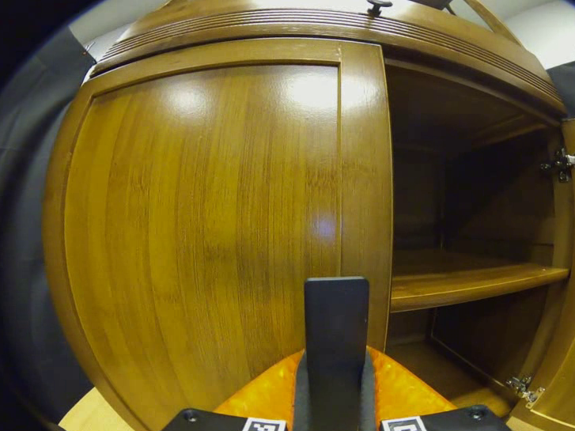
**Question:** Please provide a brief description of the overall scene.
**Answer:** A wide-angle view shows a glossy brown wooden cabinet with a panelled door on the left and an open compartment on the right. A gripper with a dark upright finger and orange parts is positioned at the bottom of the view, in front of the cabinet. Dark material is visible beside the cabinet, with a pale surface above.

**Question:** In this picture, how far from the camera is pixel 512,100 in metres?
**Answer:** 0.150 m.

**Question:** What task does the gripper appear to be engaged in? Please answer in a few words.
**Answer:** Opening or closing a cabinet door

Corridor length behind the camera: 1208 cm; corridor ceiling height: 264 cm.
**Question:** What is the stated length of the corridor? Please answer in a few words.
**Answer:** 1208 cm

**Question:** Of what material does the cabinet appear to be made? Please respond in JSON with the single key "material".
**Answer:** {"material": "wood"}

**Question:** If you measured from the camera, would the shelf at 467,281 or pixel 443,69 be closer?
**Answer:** Pixel 443,69.

